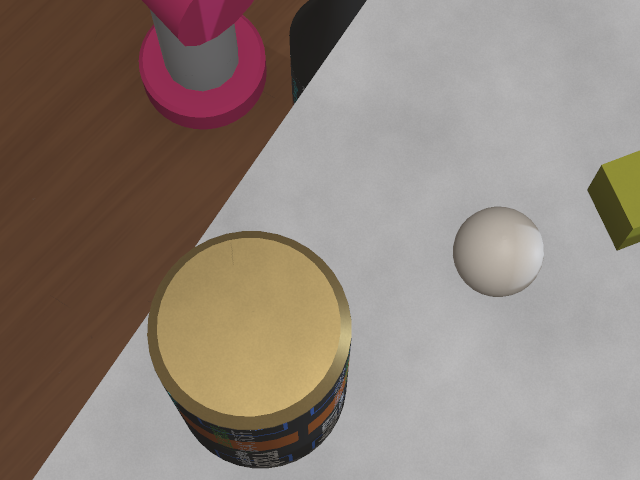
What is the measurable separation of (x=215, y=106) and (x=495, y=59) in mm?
539

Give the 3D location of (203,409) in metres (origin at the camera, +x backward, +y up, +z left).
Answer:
(-0.445, -0.060, 0.041)

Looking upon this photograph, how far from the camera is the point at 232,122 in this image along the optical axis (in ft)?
3.753

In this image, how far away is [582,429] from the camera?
1.811 feet

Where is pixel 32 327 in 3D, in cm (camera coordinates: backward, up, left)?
(-109.0, -7.5, 24.8)

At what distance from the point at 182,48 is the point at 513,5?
0.477 meters

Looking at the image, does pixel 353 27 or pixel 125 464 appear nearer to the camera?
pixel 125 464

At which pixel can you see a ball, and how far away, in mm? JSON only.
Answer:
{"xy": [498, 251], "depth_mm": 536}

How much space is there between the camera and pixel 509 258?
0.536m

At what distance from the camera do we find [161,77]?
1.124 meters

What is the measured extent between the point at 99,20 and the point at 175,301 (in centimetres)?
77.4

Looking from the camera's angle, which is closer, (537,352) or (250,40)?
(537,352)

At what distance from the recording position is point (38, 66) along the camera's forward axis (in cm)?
116.6

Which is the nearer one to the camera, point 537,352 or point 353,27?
point 537,352

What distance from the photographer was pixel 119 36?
117.5 centimetres

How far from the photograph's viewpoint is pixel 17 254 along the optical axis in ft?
3.643

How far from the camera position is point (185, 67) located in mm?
1078
